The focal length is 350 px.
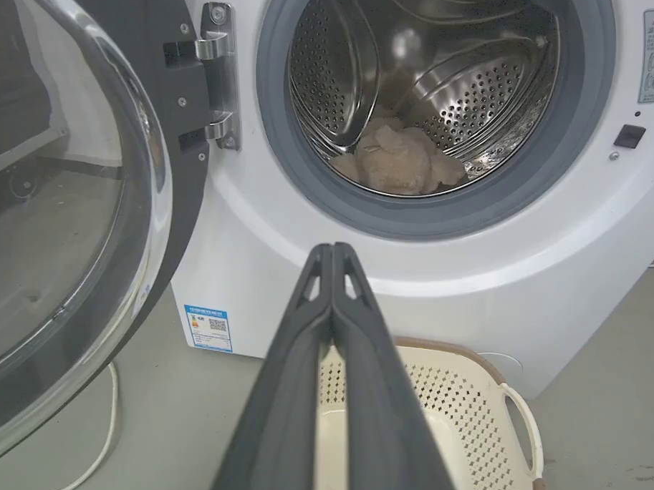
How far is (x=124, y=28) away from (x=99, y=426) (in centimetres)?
56.1

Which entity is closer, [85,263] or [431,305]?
[85,263]

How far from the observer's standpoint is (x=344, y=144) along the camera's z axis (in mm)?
760

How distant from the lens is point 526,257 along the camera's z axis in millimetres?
423

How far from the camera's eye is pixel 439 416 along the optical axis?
1.856 ft

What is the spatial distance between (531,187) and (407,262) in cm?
17.3

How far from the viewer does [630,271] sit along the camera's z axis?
15.52 inches

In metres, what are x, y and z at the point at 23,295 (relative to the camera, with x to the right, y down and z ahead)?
(-0.235, 0.039, 0.274)

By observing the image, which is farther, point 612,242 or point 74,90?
point 612,242

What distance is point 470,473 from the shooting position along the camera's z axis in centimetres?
50.0

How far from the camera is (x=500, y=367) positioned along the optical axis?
53.8cm

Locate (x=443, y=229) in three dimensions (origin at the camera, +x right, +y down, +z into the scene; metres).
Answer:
(0.140, -0.019, 0.422)

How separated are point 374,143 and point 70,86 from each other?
0.460m

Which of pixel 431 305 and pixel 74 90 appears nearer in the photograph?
pixel 74 90

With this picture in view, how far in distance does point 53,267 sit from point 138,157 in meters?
0.134

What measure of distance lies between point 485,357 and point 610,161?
324 millimetres

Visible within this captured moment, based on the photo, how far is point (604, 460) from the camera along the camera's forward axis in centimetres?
54.0

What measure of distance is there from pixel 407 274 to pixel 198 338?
373mm

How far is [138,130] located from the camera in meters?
0.210

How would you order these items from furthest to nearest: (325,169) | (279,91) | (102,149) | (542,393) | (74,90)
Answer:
(542,393)
(325,169)
(279,91)
(102,149)
(74,90)

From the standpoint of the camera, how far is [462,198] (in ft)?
1.453

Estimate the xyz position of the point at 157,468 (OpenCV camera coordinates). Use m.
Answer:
(-0.240, 0.317, 0.504)

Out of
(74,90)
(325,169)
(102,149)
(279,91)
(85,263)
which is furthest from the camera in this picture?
(325,169)
